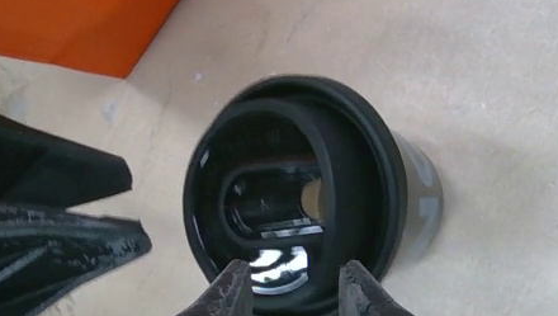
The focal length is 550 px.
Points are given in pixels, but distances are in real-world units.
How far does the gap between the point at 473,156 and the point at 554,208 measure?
0.042 metres

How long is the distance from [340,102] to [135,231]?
0.082m

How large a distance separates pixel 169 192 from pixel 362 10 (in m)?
0.164

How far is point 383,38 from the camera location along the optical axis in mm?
281

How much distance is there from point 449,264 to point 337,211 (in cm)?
11.5

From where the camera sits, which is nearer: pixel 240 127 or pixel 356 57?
pixel 240 127

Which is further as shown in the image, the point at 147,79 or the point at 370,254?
the point at 147,79

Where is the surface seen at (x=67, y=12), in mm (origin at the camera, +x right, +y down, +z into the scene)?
(-117, -80, 319)

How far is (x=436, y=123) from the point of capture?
26.2cm

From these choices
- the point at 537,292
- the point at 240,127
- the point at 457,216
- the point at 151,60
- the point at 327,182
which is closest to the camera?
the point at 327,182

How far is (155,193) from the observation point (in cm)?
36.5

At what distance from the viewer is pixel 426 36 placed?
26.9 centimetres

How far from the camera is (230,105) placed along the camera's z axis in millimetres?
197

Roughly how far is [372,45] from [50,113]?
10.60 inches

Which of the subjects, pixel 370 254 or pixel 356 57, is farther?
pixel 356 57

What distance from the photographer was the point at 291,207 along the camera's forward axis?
0.181m

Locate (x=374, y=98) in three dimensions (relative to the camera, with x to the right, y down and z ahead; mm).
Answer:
(49, -30, 281)

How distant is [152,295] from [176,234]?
4.6cm

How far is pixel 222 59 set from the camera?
0.340 metres

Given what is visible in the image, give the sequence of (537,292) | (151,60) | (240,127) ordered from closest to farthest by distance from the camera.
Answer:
(240,127)
(537,292)
(151,60)

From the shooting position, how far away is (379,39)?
282 mm

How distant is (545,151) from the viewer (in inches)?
9.21

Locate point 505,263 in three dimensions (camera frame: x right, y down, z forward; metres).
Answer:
(0.102, 0.047, 0.239)
